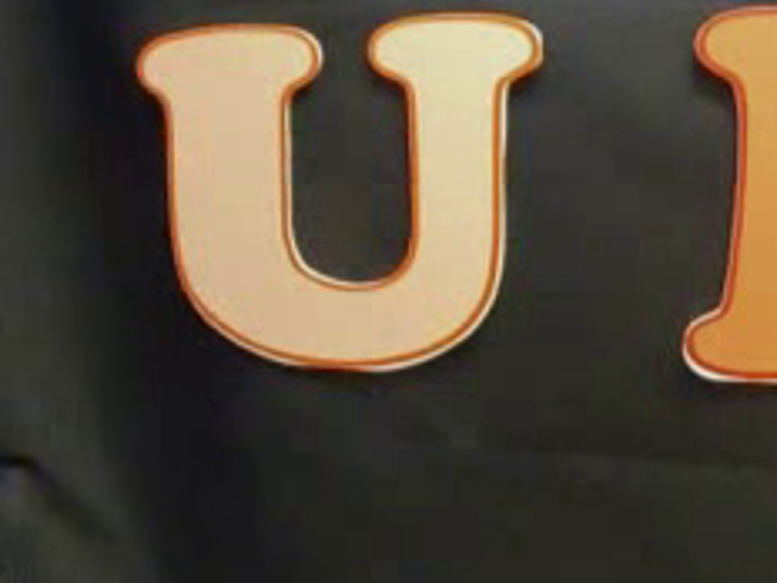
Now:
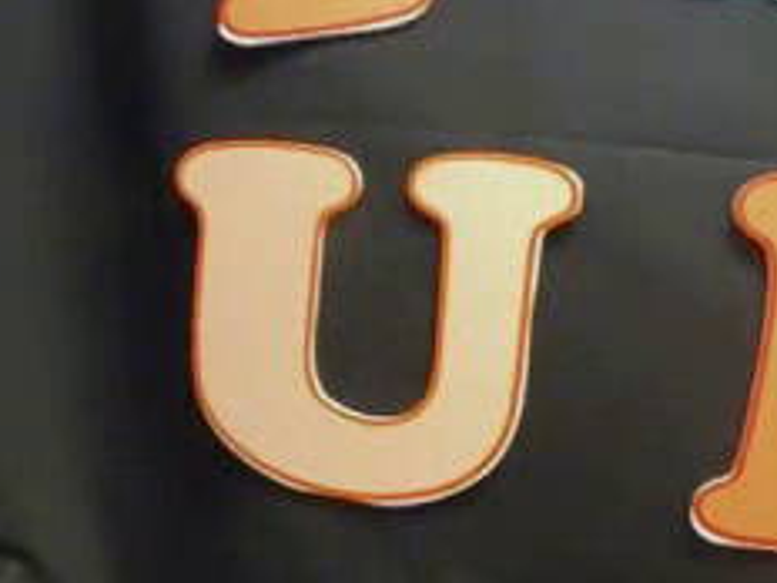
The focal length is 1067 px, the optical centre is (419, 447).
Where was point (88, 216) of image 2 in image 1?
[54, 119]
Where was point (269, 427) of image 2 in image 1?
[254, 304]
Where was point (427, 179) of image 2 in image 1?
[386, 45]
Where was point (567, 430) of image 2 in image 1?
[551, 279]
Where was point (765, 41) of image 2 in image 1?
out of view
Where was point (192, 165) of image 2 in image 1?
[152, 58]
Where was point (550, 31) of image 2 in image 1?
out of view
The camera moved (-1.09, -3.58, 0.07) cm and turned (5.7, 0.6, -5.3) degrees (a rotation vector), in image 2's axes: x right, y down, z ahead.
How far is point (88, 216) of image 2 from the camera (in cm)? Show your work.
Same point in image 1: (54, 119)
Lens distortion: too large to triangulate
Depth by eye ≈ 87.6 cm
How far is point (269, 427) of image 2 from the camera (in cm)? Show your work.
Same point in image 1: (254, 304)
Lens distortion: too large to triangulate
Depth by eye ≈ 85.1 cm
